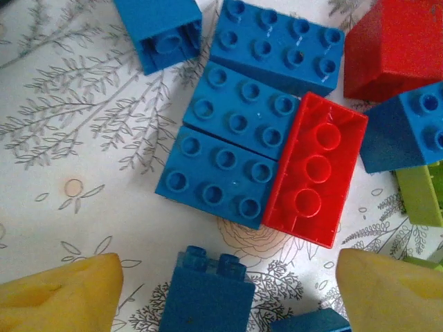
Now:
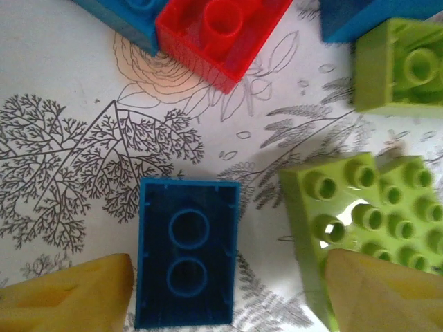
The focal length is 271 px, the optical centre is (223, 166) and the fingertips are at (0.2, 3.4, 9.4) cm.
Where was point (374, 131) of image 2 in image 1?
[427, 230]
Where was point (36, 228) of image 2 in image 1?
out of view
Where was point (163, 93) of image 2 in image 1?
[261, 251]
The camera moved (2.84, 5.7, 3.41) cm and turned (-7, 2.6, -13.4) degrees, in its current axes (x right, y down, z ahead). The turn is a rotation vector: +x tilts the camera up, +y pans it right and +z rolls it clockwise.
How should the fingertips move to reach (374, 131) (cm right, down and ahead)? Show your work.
In image 1: (427, 230)
Lens distortion: small
With the camera's turn undone = (427, 230) rotated by (7, -2.6, 13.4) degrees = (388, 236)
Disparity in y = 236 - 131 = 105 px
Pixels from centre = 236 - 166 = 70 px
Depth = (focal length × move down - pixels from centre × move ahead) / disparity = (271 × 5.7 - 70 × 3.41) / 105 = (1544.7 - 238.7) / 105 = 1306 / 105 = 12.4 cm
Right of the camera = (x - centre x) × depth / focal length = (374 - 223) × 12.4 / 271 = 6.9 cm
Down from the camera = (y - centre y) × depth / focal length = (131 - 166) × 12.4 / 271 = -1.6 cm
Offset = (right, down, depth) - fingertips = (6.9, -1.6, 12.4) - (0.2, 3.4, 9.4) = (6.7, -5.0, 3.0) cm
Would closing now pinch that exact spot? no
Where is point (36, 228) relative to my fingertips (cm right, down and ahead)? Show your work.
In image 1: out of view, so can't triangulate
Estimated depth ≈ 9.9 cm
Right of the camera ≈ -7.0 cm
Down from the camera ≈ 2.3 cm
Offset = (right, down, depth) - fingertips = (-7.0, 2.3, 9.9) - (0.2, 3.4, 9.4) = (-7.2, -1.1, 0.5) cm
Would closing now pinch that exact spot? no
